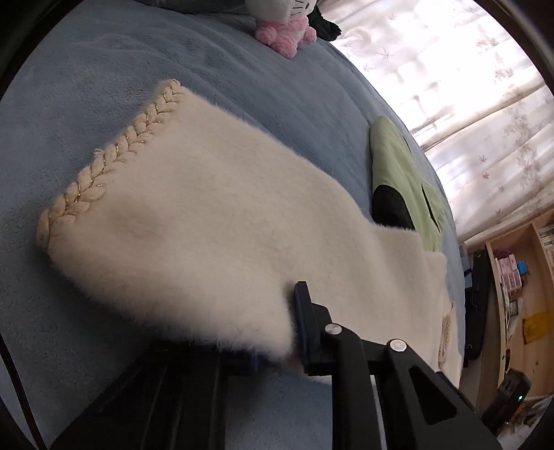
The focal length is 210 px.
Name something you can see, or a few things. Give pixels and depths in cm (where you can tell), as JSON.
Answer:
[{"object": "cream fuzzy cardigan", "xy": [208, 225], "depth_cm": 10.1}, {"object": "braided cuff", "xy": [104, 173], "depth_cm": 7.4}, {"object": "blue bed cover", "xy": [104, 52]}]

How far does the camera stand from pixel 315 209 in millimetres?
152

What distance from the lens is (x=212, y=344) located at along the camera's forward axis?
7.1cm

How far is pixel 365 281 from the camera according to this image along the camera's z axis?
0.161 m

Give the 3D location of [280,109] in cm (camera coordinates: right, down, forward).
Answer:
(0.5, -13.3, 20.0)

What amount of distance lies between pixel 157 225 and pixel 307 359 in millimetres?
80

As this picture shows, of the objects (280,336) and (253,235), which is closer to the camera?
(280,336)

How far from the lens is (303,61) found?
12.66 inches

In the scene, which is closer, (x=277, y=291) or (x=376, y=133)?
(x=277, y=291)

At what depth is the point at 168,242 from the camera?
0.082 meters

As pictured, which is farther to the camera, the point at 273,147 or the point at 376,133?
the point at 376,133

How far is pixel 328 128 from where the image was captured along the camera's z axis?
0.256 meters

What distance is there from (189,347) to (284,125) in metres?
0.200

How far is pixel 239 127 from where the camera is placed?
0.142 metres

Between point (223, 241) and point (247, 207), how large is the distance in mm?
29

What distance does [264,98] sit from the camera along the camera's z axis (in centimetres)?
19.0

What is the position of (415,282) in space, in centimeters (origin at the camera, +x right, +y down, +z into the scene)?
(16.3, 5.5, 20.5)

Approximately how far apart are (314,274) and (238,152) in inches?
3.72
